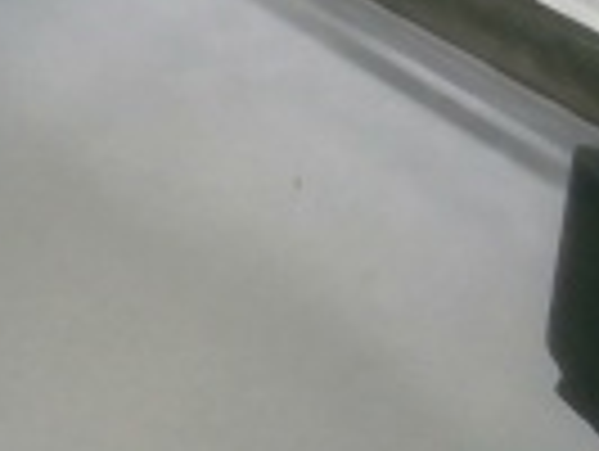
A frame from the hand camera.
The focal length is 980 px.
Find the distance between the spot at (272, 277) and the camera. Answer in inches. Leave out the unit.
10.0
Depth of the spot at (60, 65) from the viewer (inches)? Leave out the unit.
11.6
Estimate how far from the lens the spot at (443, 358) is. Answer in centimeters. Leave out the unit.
24.3
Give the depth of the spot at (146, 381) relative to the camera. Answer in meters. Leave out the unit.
0.239
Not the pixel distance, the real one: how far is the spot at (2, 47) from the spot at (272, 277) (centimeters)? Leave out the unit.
12.0
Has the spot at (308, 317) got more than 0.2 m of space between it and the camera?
Yes
